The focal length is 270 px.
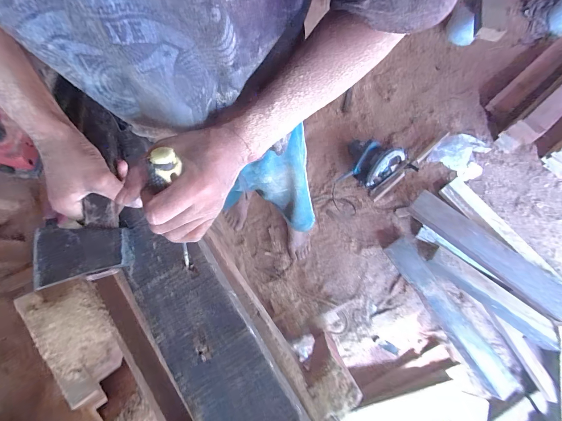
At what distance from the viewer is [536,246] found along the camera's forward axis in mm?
1033

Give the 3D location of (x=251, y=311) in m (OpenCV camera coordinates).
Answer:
(-0.044, 0.151, 0.406)

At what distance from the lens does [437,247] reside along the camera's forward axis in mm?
1041

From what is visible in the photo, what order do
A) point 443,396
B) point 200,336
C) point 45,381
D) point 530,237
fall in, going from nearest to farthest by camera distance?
1. point 200,336
2. point 45,381
3. point 443,396
4. point 530,237

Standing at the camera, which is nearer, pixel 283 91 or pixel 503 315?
pixel 283 91

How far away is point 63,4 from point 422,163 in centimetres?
129.4

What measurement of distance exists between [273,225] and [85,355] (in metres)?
0.85

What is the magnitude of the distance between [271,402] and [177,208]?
264 millimetres

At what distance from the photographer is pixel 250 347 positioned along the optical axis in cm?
34.5

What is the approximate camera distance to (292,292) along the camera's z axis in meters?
1.07

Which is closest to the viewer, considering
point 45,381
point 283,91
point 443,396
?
point 283,91

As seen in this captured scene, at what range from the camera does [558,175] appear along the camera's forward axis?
1.08 m

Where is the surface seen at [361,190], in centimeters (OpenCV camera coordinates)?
(35.7, -8.9, 120.3)

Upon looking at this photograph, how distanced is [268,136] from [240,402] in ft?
1.05

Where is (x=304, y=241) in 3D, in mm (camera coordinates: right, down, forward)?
(102, 136, 1183)

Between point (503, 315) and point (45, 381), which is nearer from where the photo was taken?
point (45, 381)

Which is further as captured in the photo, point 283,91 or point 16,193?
point 16,193

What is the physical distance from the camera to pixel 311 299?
1.07 m

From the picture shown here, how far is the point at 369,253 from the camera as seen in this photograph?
1121 millimetres

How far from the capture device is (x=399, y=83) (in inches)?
53.43

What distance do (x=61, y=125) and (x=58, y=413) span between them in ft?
2.84

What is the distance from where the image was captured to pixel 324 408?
372 mm

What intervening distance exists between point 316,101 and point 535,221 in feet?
4.08
